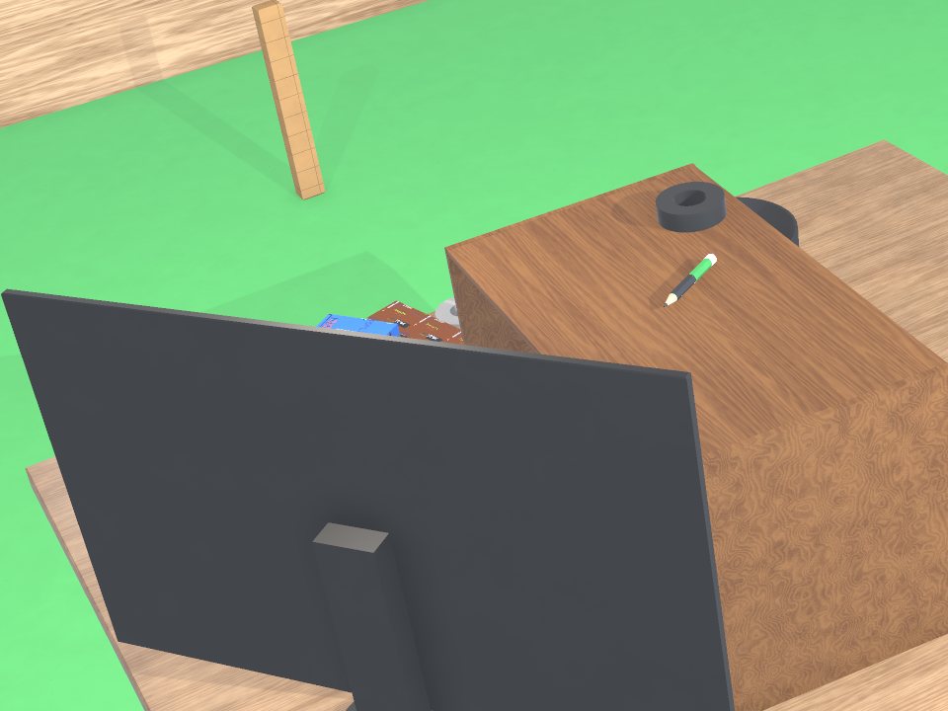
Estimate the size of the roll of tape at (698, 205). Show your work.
Actual span ≈ 6.3 cm
Edge pixels: (657, 211), (725, 202)
Apparent span = √((725 - 657)² + (211 - 202)²) = 69 px
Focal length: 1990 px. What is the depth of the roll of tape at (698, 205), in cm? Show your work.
Depth = focal length · actual span / apparent span = 1990 · 6.3 / 69 = 181.7 cm
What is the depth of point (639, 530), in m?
1.41
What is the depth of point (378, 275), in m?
4.15
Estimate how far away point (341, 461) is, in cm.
150.8
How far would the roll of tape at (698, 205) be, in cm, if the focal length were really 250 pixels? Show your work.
Depth = focal length · actual span / apparent span = 250 · 6.3 / 69 = 22.8 cm
